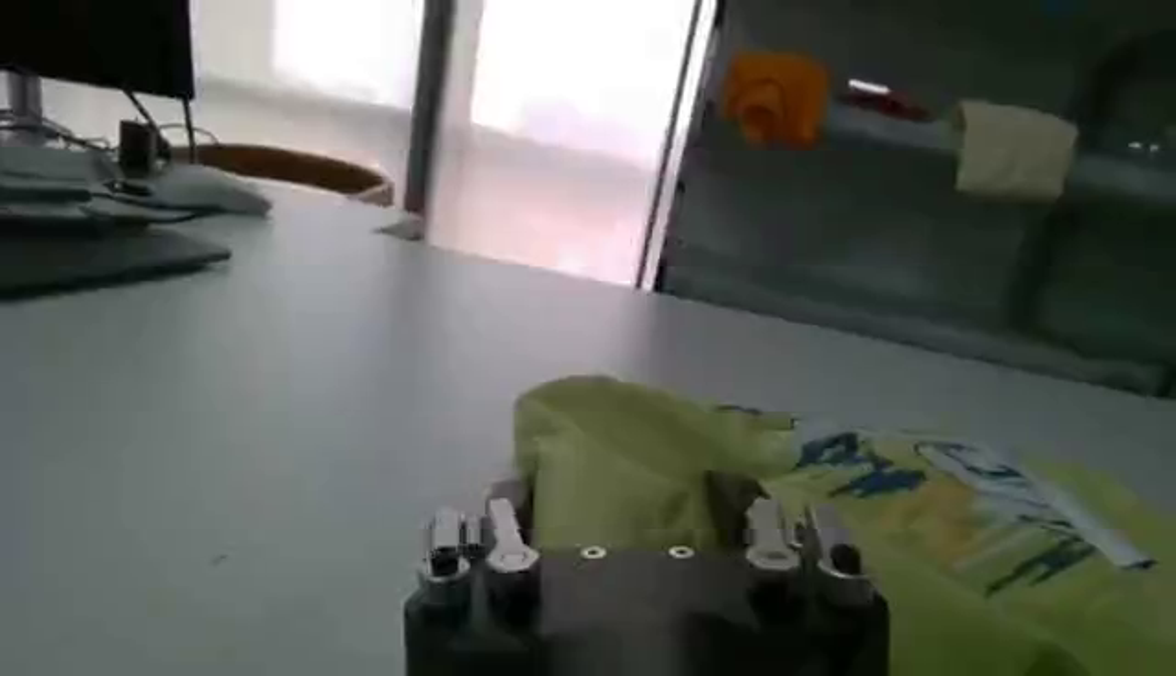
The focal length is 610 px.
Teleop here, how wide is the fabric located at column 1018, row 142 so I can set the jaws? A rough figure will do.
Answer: That'd be about 8in.
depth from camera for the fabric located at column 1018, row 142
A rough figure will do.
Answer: It's 43in away.
